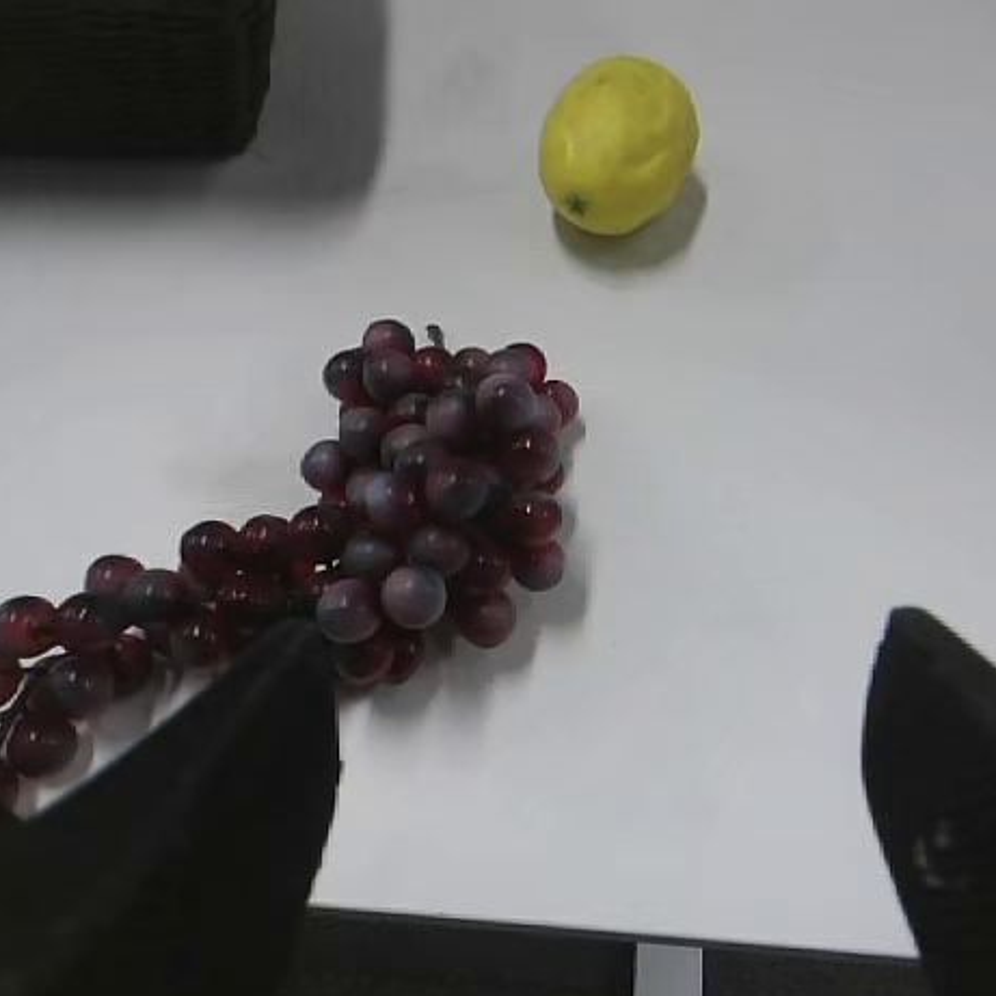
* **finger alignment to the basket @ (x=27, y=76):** left by 20.9cm and up by 4.5cm
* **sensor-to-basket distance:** 39.5cm
